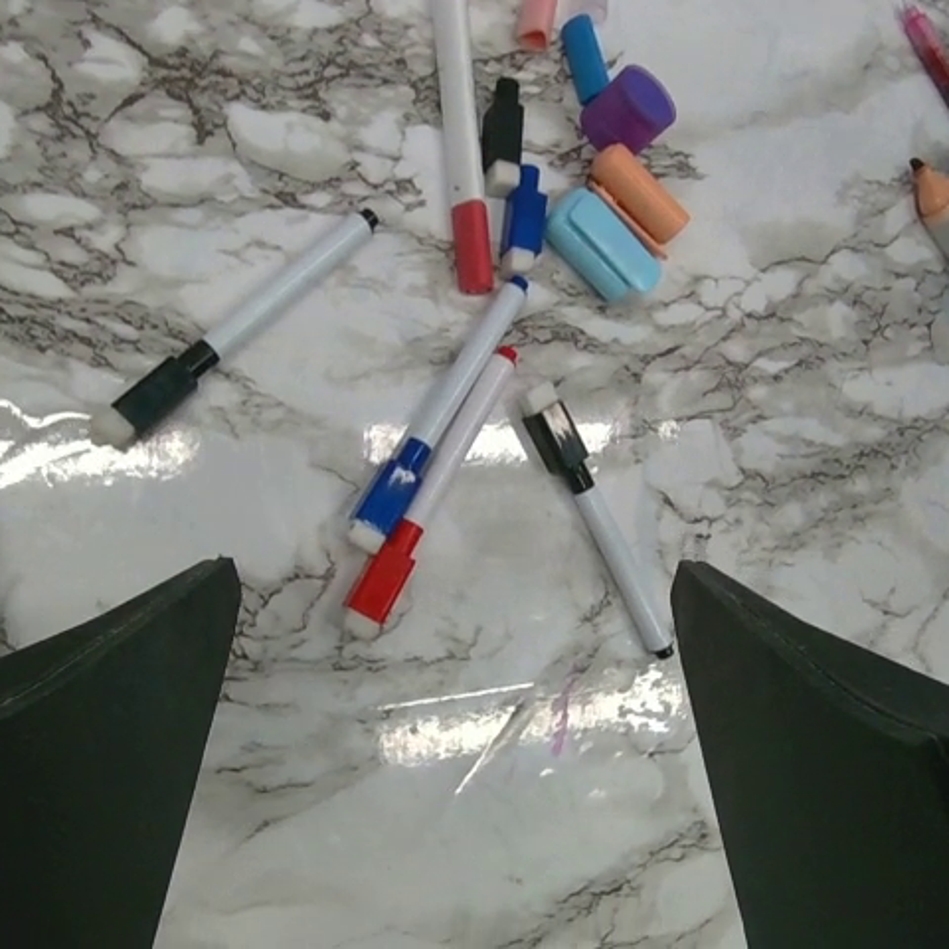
(1) Relative distance to fingertips: is the purple cap at column 633, row 109 or the pink cap at column 532, row 40 closer?
Solution: purple cap
(2) How far is the orange cap at column 621, row 178 from the end effector fingertips (centimetres)? Leave out the unit.
Solution: 19.3
(3) If we only count the gripper's forward direction, how far is the blue cap at column 586, row 60 from the fingertips (centimetres)? Leave out the unit.
Solution: 22.6
(4) Tell me the sideways offset of the white marker at column 159, row 394 relative to the end effector. [centimetres] Leave out the unit. Use signs: + is right.
Solution: -8.9
(5) Which side would I find the blue cap at column 586, row 60 on relative to my fingers, left or right?
Solution: right
